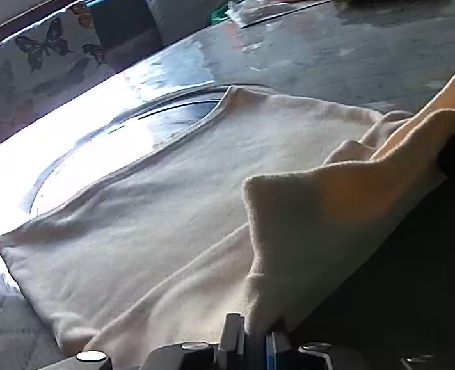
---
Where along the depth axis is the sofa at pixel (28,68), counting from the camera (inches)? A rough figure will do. about 70 inches
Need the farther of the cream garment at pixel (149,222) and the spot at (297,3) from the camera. the spot at (297,3)
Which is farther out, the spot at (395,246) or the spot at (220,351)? the spot at (395,246)
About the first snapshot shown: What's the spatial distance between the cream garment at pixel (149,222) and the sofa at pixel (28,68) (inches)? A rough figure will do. about 67 inches
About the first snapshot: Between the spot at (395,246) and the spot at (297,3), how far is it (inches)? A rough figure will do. about 25 inches
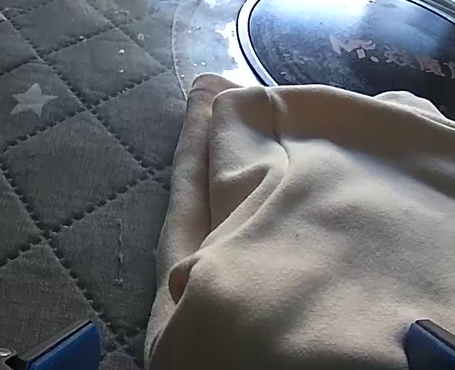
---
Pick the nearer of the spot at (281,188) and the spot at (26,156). the spot at (281,188)
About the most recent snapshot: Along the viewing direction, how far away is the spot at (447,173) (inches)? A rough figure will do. about 8 inches
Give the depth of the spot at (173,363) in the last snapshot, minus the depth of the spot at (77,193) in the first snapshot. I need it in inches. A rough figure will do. -11 inches
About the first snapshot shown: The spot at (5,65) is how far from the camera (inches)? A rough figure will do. about 68 inches
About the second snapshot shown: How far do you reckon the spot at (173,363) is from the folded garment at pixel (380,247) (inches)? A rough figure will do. about 3 inches
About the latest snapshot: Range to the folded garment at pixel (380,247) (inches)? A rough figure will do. about 7 inches
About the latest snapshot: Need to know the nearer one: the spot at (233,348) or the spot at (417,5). the spot at (233,348)
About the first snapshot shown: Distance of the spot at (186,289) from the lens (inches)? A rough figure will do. about 9 inches
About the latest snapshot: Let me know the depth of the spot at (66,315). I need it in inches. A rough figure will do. about 6 inches
